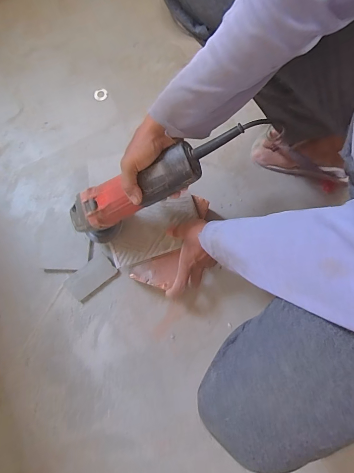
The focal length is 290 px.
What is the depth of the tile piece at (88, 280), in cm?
56.2
